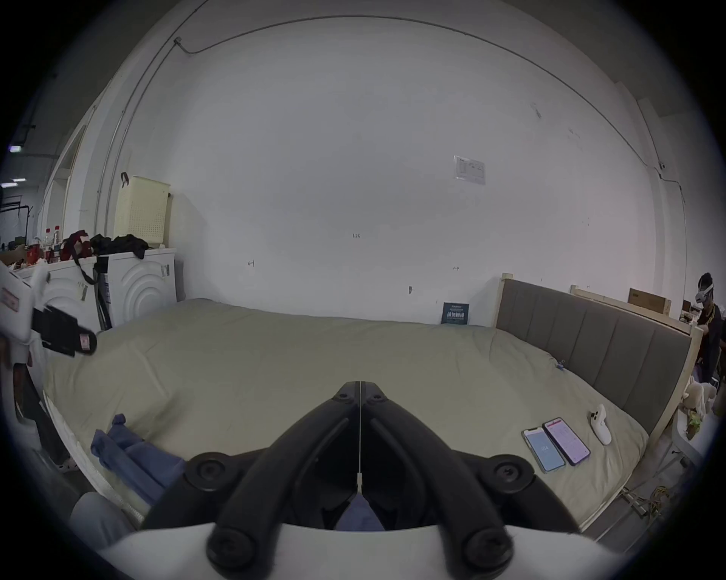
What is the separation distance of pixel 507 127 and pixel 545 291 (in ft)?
4.008

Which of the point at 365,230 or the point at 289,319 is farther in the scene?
the point at 365,230

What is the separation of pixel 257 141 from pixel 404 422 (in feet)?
5.265

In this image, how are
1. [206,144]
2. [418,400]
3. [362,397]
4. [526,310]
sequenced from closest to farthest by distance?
[362,397], [418,400], [526,310], [206,144]

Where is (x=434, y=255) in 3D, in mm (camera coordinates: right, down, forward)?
(417, -208, 1201)

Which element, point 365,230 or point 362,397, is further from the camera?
point 365,230

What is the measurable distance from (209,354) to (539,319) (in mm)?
1365

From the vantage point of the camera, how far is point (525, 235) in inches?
45.73

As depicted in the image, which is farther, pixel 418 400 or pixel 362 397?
pixel 418 400

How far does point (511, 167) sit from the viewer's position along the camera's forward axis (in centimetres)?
108.0

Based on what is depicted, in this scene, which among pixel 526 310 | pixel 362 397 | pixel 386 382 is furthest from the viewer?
pixel 526 310

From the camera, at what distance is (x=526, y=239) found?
1165 millimetres

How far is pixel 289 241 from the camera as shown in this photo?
1.189 meters

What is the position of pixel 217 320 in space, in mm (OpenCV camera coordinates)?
(-707, 143, 885)

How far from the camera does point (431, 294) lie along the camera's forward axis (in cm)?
123.7

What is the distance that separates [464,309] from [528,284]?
43.4cm

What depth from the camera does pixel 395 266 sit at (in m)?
1.212

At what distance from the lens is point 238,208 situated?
3.783 ft

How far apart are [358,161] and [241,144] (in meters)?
0.819

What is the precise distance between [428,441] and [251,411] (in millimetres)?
498

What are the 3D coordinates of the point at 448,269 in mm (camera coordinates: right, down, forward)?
(506, -126, 1213)

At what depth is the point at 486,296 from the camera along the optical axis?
4.053ft

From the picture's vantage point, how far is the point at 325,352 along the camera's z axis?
2.462 ft
